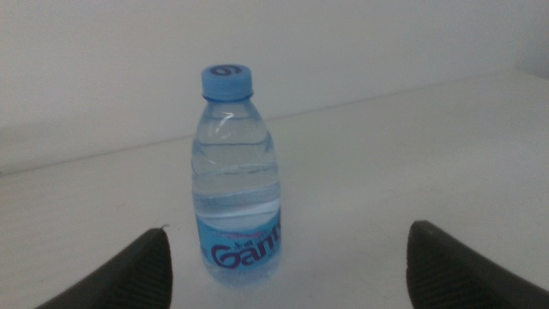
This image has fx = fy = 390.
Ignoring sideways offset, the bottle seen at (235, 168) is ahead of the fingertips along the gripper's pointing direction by 5 in.
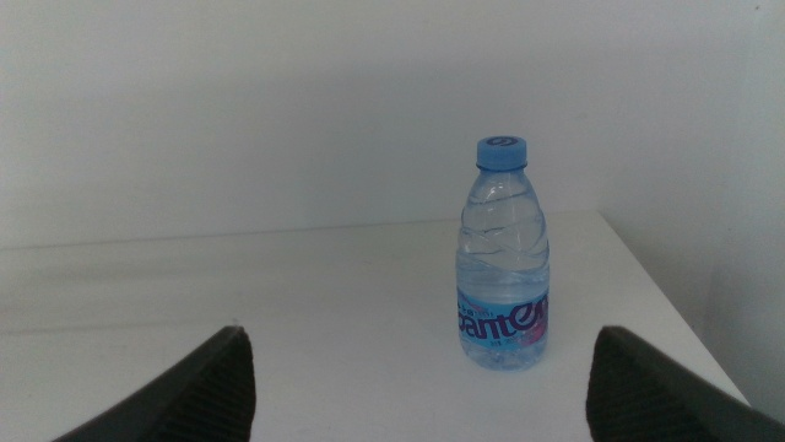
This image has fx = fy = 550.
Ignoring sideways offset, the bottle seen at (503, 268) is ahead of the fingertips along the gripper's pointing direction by 9 in.
